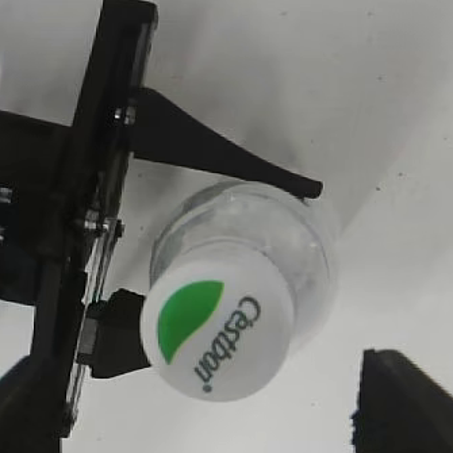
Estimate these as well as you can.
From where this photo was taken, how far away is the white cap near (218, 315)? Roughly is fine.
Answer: 14 centimeters
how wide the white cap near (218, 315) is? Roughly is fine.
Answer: 3 centimeters
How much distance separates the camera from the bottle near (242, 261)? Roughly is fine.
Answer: 14 centimeters
